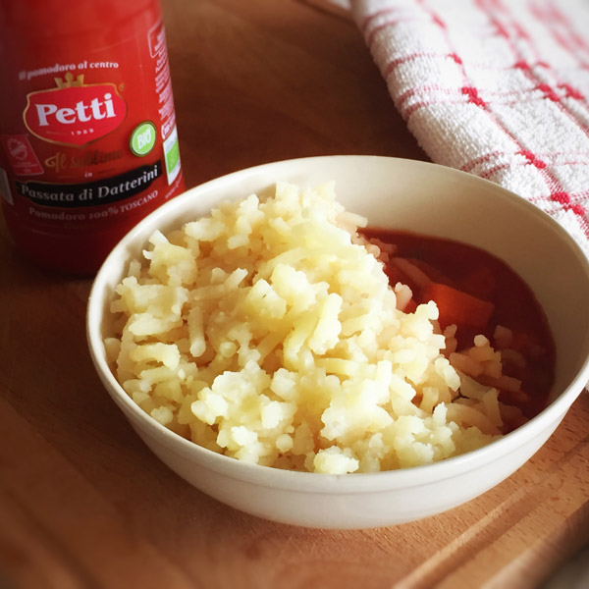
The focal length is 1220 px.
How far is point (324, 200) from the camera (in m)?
0.44
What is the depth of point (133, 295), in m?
0.41
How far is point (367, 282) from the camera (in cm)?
40.1
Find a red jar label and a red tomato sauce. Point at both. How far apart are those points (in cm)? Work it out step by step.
Red jar label: at (74, 112), depth: about 42.7 cm
Red tomato sauce: at (480, 306), depth: about 42.8 cm
Difference across the image: about 15.7 cm
Depth difference = 42.8 - 42.7 = 0.1 cm
Total distance = sqrt(difference across the image^2 + depth difference^2) = sqrt(15.7^2 + 0.1^2) = 15.7 cm
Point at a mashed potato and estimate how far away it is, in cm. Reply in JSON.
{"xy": [291, 343], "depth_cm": 38.2}
